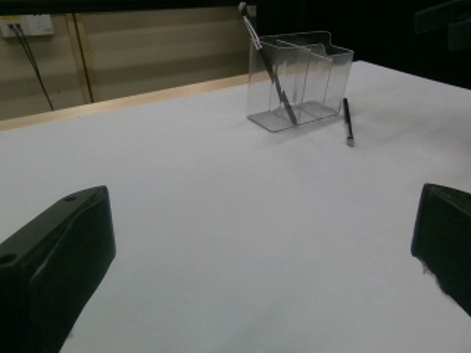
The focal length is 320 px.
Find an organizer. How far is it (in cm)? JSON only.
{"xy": [299, 68], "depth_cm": 36.2}
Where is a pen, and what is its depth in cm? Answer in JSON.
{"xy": [346, 109], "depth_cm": 45.5}
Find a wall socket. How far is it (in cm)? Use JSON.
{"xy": [37, 25], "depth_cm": 119.6}
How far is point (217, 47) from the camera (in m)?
1.715
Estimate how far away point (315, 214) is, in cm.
27.0
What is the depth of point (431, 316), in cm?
19.2
